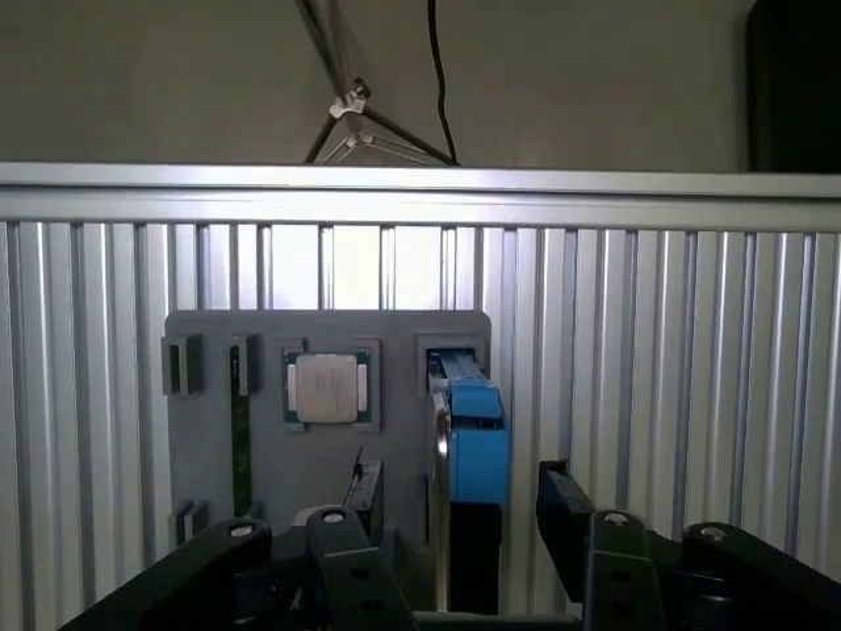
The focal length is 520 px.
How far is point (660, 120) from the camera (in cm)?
115.2
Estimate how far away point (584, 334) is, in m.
0.350
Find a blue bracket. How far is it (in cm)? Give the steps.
Position in the image: (480, 441)
Opposite edges: (452, 430), (509, 423)
Size in the image = √((509 - 452)² + (430 - 423)²) = 57 px
True size ≈ 2.1 cm
Depth = focal length × true size / size in the image = 520 × 2.1 / 57 = 19.2 cm
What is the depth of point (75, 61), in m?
1.136
